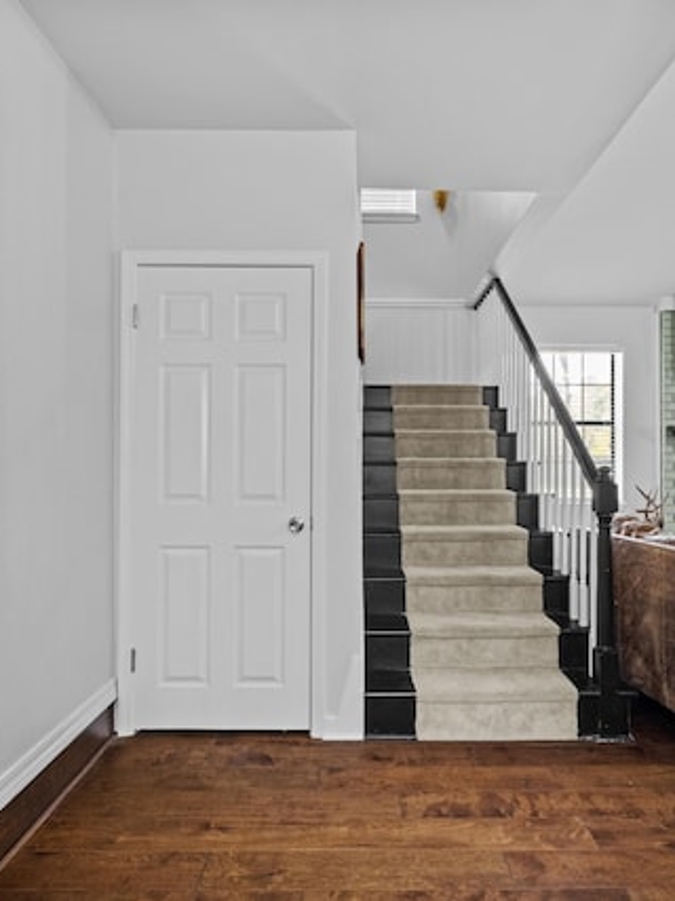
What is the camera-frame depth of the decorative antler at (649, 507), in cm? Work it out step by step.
Edge pixels: (636, 486), (661, 530)
Physical span across the line of sight ~ 45.3 cm
Span in pixels = sqrt((661 - 636)**2 + (530 - 486)**2) = 51 px
Focal length ~ 790 px
Distance = focal length * physical span / span in pixels = 790 * 45.3 / 51 = 701.7 cm
